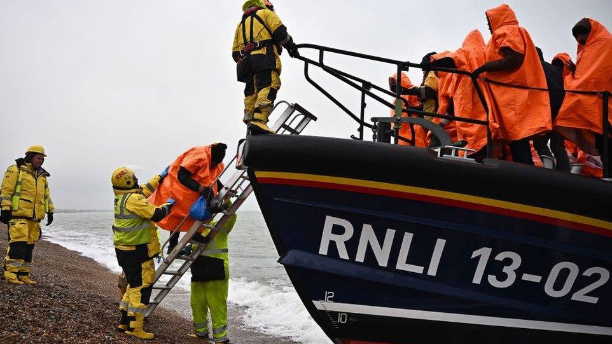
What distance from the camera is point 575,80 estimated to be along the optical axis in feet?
11.0

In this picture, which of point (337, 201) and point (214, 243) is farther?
point (214, 243)

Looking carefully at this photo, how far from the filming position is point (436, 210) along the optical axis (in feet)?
9.44

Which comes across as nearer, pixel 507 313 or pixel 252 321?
pixel 507 313

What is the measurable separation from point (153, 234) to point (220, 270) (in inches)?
31.8

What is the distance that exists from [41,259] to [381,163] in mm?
10288

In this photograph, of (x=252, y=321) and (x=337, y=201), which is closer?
(x=337, y=201)

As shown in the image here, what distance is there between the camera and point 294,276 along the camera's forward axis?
305 centimetres

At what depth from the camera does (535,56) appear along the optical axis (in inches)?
128

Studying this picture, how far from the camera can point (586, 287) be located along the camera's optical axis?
9.64 feet

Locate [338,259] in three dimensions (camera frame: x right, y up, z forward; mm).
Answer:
(199, -540, 2997)

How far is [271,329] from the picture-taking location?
6.50 m

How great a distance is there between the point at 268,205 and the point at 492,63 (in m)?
1.73

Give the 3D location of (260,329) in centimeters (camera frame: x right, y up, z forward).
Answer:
(-61, -210, 644)

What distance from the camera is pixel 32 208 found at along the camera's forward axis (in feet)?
21.0

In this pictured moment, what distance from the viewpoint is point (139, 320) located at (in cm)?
461

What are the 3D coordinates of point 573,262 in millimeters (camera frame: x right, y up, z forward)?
(1604, -546, 2903)

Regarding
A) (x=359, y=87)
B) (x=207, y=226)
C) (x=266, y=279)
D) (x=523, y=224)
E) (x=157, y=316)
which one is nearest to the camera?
(x=523, y=224)

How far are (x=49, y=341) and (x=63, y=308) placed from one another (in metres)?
1.24

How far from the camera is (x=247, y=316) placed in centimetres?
734

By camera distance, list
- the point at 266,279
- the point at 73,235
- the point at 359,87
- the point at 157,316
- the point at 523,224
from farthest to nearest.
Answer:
the point at 73,235, the point at 266,279, the point at 157,316, the point at 359,87, the point at 523,224

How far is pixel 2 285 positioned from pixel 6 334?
2.18 meters

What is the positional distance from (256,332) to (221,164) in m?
2.40
